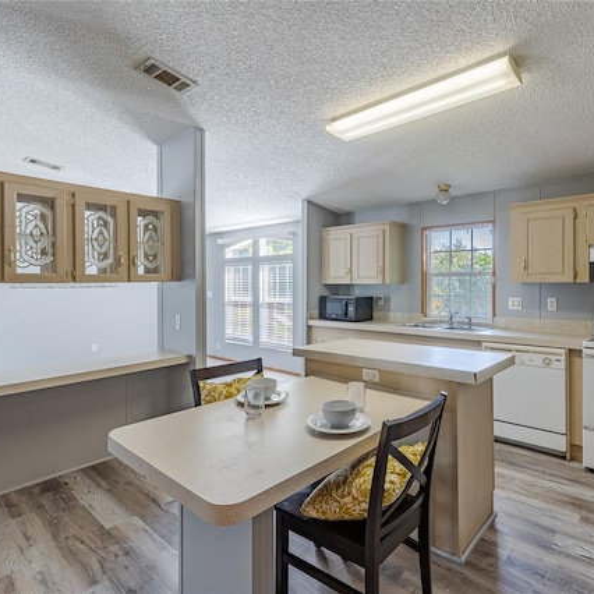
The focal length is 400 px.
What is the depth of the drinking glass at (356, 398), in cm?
172.4
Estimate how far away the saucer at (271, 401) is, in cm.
182.6
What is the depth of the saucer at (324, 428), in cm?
150.5
